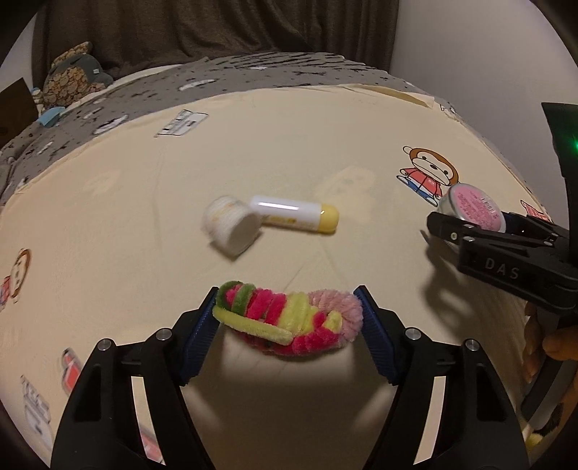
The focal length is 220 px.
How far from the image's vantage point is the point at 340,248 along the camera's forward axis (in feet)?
0.518

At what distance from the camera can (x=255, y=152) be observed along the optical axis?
22.7 centimetres

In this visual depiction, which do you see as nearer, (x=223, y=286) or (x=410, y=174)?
(x=223, y=286)

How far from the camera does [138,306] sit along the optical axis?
12.2cm

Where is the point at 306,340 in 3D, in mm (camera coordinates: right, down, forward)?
(8, 48, 91)

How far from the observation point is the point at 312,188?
0.196 m

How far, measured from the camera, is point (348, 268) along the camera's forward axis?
0.149 m

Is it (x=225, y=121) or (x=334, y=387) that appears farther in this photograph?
(x=225, y=121)

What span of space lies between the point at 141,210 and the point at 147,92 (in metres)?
0.530

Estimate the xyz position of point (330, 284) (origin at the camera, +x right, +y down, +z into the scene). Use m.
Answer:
(0.027, 0.034, 0.141)

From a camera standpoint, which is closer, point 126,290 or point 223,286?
point 223,286

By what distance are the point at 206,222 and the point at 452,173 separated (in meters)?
0.297

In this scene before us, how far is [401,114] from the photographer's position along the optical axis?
332 mm

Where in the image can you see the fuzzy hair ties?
[289,320]

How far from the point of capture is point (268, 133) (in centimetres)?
25.4

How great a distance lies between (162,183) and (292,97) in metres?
0.265

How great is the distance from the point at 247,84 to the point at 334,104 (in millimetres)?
206

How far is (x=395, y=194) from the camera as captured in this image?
7.79 inches
